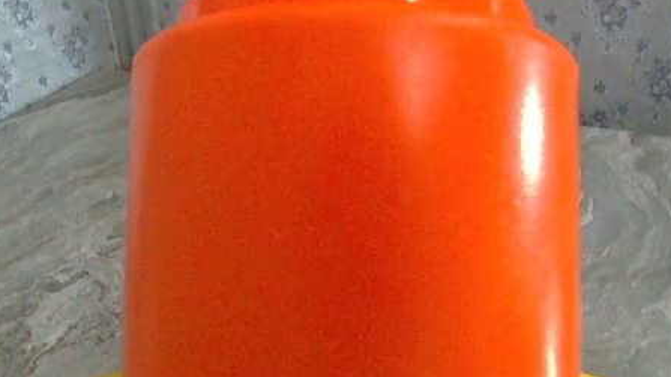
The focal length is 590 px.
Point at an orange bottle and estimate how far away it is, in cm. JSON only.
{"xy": [353, 280], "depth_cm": 4.9}
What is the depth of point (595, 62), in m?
0.575
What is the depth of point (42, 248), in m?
0.392
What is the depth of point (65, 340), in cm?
32.0
